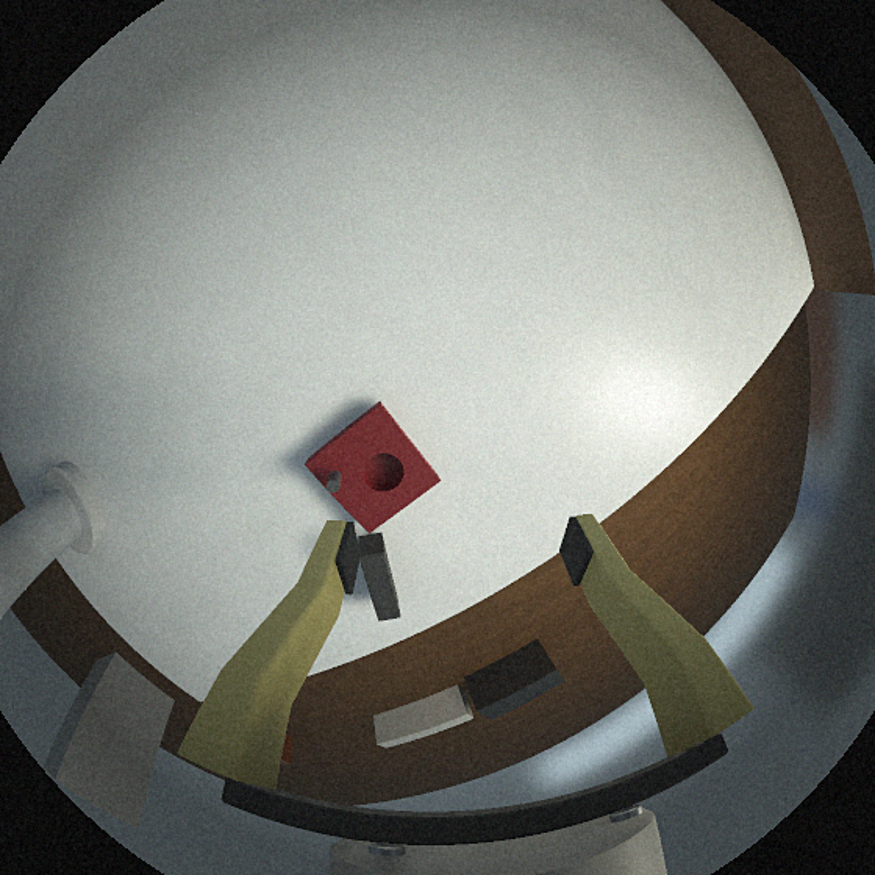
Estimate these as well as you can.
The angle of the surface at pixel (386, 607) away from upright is 89°.
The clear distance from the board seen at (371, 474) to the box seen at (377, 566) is 0.008 m.
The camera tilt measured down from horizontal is 71°.
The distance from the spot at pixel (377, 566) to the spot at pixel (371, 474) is 0.064 m.
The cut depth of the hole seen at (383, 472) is 0.012 m.
